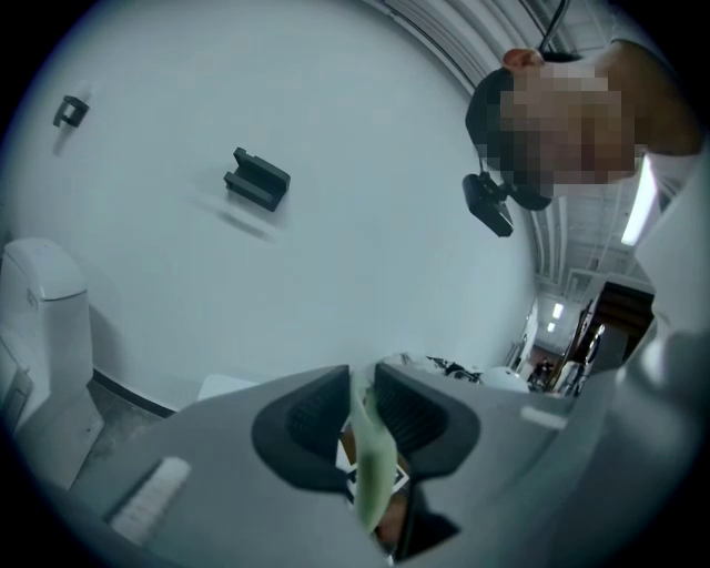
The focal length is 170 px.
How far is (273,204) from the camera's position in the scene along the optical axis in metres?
0.45

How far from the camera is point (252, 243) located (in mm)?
458

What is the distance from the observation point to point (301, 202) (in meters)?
0.49

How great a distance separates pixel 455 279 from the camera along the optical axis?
3.049ft

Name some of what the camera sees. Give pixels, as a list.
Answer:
- green handle (372, 467)

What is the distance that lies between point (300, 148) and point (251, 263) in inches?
16.28

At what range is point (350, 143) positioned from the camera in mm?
511

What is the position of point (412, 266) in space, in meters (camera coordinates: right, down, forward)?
(0.250, -0.082, 0.750)

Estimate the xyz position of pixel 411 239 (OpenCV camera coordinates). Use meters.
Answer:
(0.237, -0.204, 0.714)

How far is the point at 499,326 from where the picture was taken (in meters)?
1.62

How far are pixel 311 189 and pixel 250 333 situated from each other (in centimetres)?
53.1

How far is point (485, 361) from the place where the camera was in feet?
5.38

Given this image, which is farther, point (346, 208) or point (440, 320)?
point (440, 320)

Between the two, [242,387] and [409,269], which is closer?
[242,387]

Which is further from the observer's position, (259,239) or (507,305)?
(507,305)

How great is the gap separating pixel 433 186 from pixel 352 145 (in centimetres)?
44.4

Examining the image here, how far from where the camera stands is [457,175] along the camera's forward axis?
2.583ft

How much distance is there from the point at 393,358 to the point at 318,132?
101.8cm
